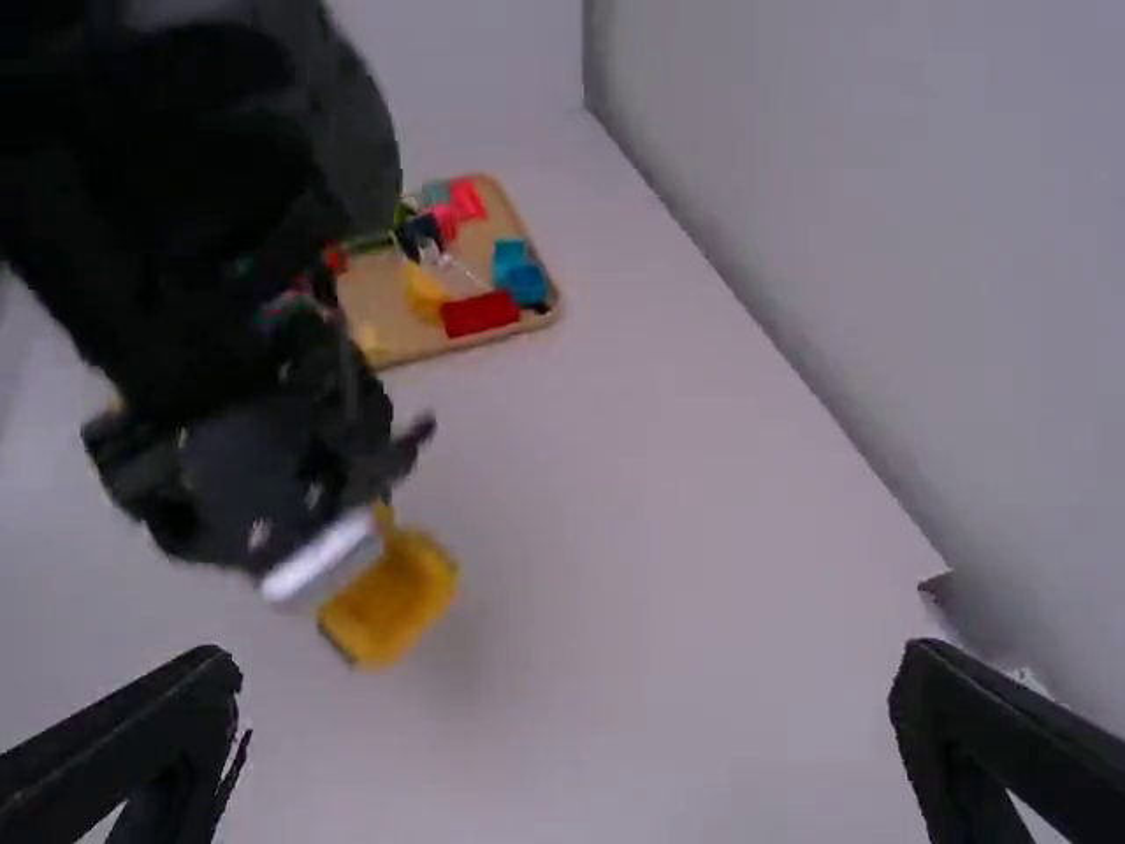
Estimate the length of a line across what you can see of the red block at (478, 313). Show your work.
True size ≈ 6.4 cm
Edges: (443, 321), (515, 305)
Size in the image = √((515 - 443)² + (321 - 305)²) = 74 px
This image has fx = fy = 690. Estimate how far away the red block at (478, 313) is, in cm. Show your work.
Distance = focal length · true size / size in the image = 690 · 6.4 / 74 = 59.7 cm
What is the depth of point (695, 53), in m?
0.633
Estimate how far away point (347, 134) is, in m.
0.194
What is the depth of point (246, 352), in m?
0.244
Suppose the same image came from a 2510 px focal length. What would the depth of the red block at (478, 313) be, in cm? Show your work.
Distance = focal length · true size / size in the image = 2510 · 6.4 / 74 = 217.1 cm
